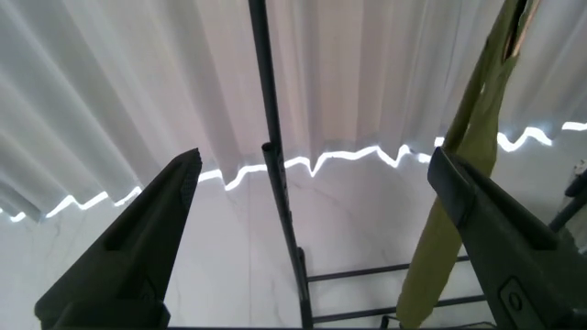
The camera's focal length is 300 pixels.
At what distance from the camera does the point at (325, 129) appear? Roughly is fine. Spell it out.
=> One hundred thirty-six centimetres.
Next: the point at (91, 236) or the point at (192, 78), which is closer to the camera?
=> The point at (192, 78).
What depth would a depth sensor at the camera report for the point at (558, 70)? Roughly is fine. Spell it out.
=> One hundred eighteen centimetres.
How far off is the point at (343, 270) from whoever took this picture? Roughly is fine. Spell it out.
=> One hundred nine centimetres.
Please tell me whether the point at (317, 247) or the point at (503, 143) is farther from the camera.
=> The point at (503, 143).
Roughly how far is the point at (91, 236) from the point at (503, 143) in the actual scene? Roughly is fine. Spell it out.
=> One hundred ninety-four centimetres.
